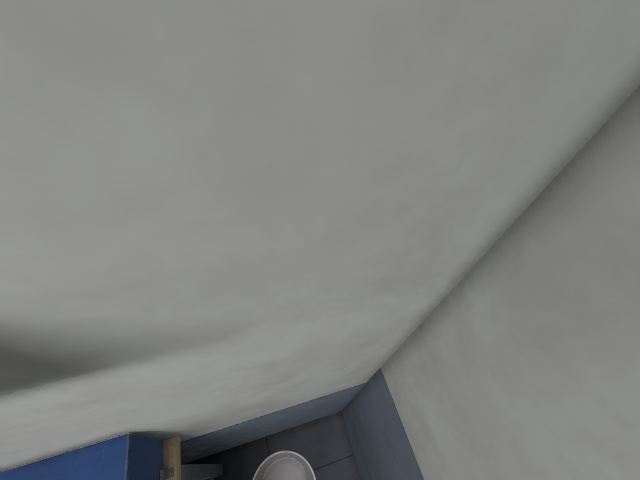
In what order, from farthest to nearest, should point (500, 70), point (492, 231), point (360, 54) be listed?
point (492, 231) > point (500, 70) > point (360, 54)

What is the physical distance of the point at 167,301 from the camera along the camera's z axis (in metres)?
0.27

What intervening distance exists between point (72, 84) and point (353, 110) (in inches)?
5.01

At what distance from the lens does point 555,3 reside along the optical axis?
0.15 m

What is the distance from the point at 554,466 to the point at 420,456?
443 mm

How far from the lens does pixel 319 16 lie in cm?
12.6

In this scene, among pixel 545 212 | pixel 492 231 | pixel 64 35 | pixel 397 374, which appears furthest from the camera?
pixel 397 374

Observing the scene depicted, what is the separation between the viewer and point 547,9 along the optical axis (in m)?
0.15

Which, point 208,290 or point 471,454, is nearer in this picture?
point 208,290

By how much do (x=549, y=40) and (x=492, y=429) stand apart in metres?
0.50

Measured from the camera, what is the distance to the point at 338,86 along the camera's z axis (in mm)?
153

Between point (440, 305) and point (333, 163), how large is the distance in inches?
16.27

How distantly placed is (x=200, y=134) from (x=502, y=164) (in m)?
0.23

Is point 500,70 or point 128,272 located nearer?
point 500,70

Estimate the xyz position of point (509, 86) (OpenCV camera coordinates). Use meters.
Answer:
(0.117, -0.095, 0.185)

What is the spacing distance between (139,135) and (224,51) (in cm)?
5.8

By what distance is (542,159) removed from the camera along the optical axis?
0.26m

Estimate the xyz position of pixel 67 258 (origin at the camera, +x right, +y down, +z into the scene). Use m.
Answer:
(-0.162, 0.012, 0.192)

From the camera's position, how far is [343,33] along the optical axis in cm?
13.4

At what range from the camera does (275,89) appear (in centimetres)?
14.5

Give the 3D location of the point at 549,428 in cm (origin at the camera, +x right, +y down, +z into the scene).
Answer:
(26.9, 22.1, 35.0)

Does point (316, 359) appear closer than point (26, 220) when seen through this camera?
No

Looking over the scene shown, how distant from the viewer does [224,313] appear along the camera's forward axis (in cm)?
31.5
